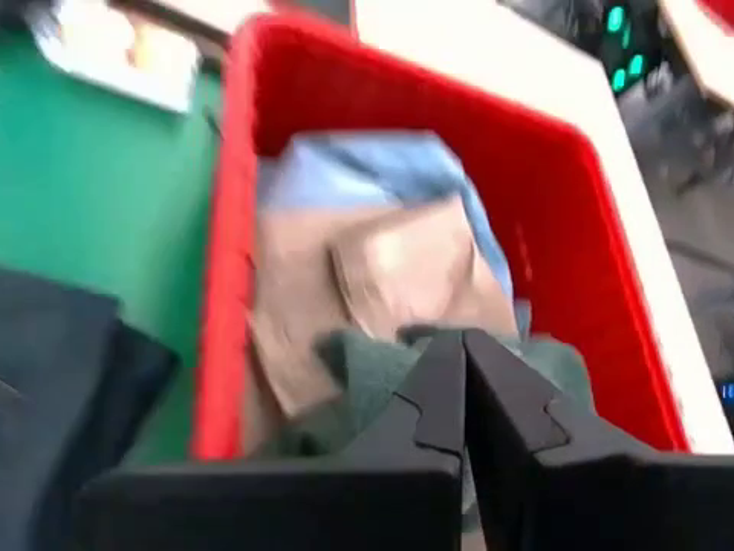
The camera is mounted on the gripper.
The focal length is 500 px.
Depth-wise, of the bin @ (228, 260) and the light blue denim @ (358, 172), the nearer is the bin.
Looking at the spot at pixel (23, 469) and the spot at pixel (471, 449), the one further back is the spot at pixel (23, 469).
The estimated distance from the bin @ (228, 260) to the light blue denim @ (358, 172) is 231 millimeters.
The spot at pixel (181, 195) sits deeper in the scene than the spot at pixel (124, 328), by 120 millimeters.
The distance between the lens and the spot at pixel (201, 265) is 548 millimeters.
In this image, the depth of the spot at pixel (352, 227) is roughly 471 millimeters.
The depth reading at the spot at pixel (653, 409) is 446 millimeters.
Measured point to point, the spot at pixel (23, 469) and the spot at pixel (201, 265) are 245 millimeters apart.
